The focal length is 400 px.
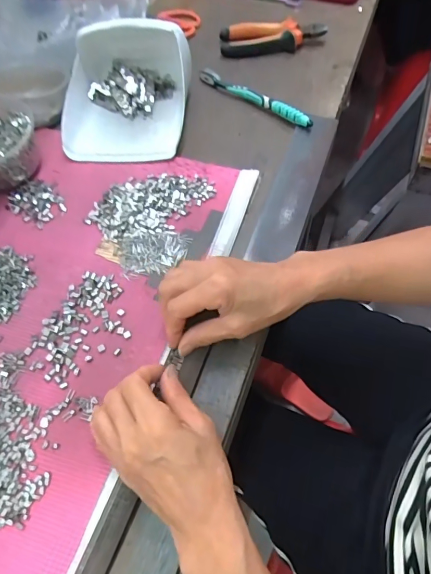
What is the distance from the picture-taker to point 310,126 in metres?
0.506

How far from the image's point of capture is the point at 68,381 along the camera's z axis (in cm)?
37.2

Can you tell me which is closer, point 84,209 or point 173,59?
point 84,209

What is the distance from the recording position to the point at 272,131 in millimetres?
527

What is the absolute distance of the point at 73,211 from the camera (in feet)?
1.540

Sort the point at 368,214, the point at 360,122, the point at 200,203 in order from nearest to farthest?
the point at 200,203
the point at 368,214
the point at 360,122

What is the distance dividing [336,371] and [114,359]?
0.333 meters

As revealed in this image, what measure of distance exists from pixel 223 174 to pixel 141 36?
0.713ft

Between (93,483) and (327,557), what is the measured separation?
1.039ft

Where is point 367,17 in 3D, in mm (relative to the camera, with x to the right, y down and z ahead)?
(232, -412, 618)

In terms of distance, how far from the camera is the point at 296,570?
1.555 feet

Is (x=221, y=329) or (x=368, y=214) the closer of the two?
(x=221, y=329)

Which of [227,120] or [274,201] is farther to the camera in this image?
[227,120]

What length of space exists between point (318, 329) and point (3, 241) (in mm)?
420

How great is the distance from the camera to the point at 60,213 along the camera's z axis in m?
0.469

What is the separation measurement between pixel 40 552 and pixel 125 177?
1.255 feet

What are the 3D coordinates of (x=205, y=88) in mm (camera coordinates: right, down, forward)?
(-14, -282, 575)

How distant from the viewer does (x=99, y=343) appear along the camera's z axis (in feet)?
1.267

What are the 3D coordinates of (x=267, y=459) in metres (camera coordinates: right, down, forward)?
(0.073, 0.244, 0.569)

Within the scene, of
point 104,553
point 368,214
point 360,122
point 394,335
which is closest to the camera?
point 104,553

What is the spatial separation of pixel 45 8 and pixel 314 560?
0.901m

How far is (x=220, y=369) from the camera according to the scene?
0.377 meters

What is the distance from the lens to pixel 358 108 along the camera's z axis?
143.8 cm
